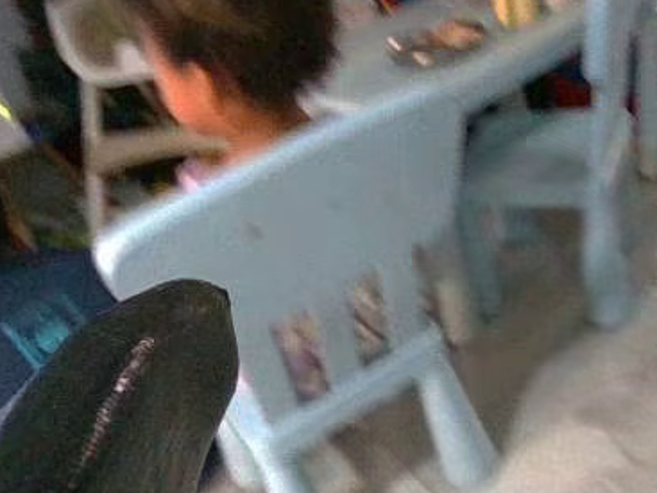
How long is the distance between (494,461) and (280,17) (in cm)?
72.8

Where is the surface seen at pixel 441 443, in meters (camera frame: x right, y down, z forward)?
(0.163, 0.284, 1.033)

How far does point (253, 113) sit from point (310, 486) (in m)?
0.498

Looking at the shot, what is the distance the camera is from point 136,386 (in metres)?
0.075

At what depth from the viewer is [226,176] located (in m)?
0.652

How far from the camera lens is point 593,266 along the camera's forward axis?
1.202 meters

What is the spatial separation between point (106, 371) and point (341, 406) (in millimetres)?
845

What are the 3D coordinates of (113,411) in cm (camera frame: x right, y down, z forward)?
(-2.0, 1.6, 7.1)

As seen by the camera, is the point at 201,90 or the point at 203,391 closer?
the point at 203,391

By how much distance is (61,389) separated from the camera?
0.240ft

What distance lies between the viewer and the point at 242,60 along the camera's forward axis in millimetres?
671

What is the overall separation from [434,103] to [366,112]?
0.074 m

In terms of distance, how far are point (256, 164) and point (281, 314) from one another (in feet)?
0.592

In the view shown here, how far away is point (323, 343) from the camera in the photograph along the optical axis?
0.842 m

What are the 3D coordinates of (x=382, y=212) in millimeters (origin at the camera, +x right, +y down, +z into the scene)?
(57, -34, 760)

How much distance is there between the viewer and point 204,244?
25.96 inches

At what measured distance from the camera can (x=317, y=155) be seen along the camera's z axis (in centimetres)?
67.2

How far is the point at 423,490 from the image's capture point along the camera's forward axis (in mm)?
1093
